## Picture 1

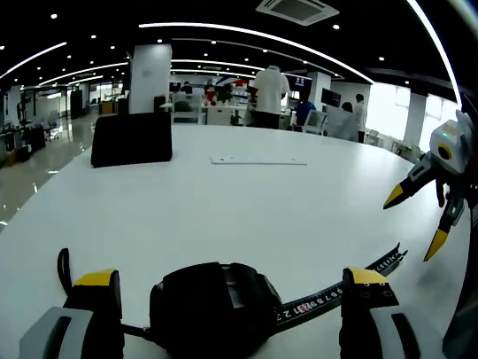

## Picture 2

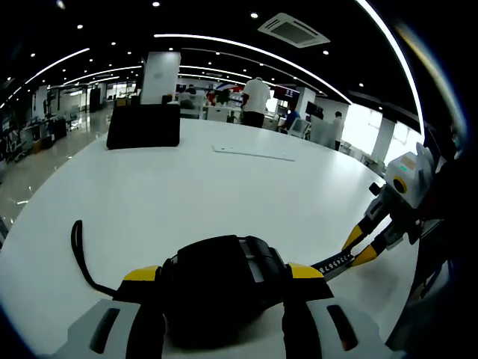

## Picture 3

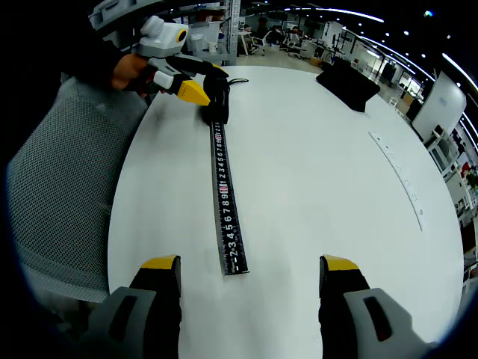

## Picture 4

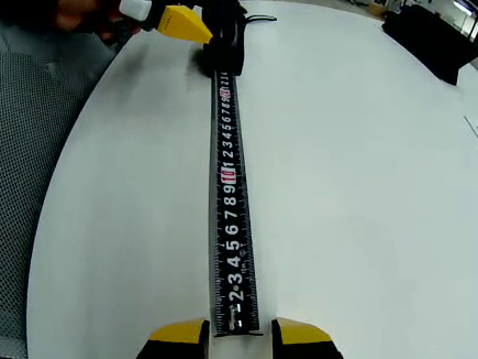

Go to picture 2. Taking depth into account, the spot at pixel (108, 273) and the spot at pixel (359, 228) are thirty-four centimetres apart.
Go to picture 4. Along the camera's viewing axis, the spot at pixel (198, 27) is seventeen centimetres out.
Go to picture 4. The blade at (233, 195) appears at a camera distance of fifteen centimetres.
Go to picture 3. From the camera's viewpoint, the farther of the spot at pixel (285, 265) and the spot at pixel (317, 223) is the spot at pixel (317, 223).
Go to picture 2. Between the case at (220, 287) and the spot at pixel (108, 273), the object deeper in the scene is the spot at pixel (108, 273).
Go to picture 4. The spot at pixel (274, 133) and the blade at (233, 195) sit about seven centimetres from each other.
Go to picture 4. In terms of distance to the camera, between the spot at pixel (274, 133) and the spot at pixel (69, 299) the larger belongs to the spot at pixel (274, 133).
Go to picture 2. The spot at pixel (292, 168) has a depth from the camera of forty-seven centimetres.
